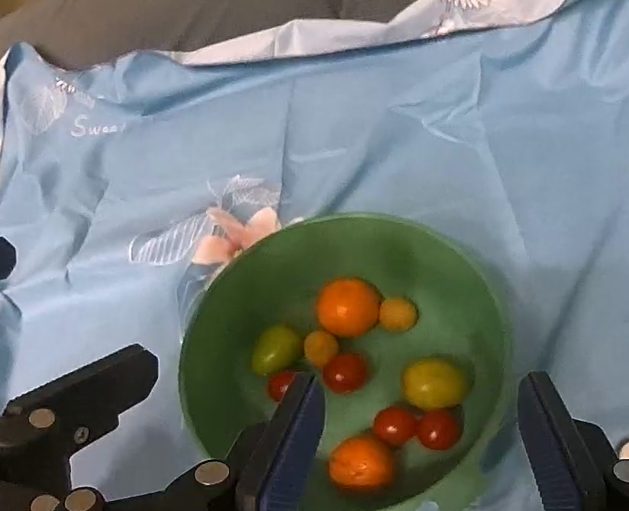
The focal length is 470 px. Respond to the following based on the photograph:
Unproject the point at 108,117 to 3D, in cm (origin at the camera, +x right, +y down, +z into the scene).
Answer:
(-31.8, -20.0, 63.8)

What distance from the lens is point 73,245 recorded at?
47.3 centimetres

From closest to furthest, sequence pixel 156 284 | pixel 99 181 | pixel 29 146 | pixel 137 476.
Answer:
pixel 137 476
pixel 156 284
pixel 99 181
pixel 29 146

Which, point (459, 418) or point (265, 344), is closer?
point (459, 418)

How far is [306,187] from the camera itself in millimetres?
457

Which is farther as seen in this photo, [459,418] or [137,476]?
[137,476]

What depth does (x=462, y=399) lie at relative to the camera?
0.962 ft

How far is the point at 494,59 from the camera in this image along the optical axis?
1.555 ft

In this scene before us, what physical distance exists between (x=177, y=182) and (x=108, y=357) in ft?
1.369

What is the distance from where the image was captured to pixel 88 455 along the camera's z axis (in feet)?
1.161

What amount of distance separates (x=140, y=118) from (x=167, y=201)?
215 mm

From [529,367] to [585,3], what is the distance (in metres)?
0.448

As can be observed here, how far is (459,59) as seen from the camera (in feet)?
1.572

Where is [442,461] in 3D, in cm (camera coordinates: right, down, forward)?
(7.8, 13.4, 27.6)

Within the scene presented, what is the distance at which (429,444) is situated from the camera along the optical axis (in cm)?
28.1

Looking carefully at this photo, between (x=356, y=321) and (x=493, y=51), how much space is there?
35.6 cm

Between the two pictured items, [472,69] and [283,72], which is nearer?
[472,69]

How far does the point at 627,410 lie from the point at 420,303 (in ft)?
0.582

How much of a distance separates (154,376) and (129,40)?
0.584 metres

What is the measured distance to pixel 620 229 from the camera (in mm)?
355

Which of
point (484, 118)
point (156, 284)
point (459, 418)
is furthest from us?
point (484, 118)

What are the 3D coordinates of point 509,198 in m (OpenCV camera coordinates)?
(0.178, -0.054, 0.404)

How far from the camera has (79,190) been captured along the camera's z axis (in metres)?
0.534
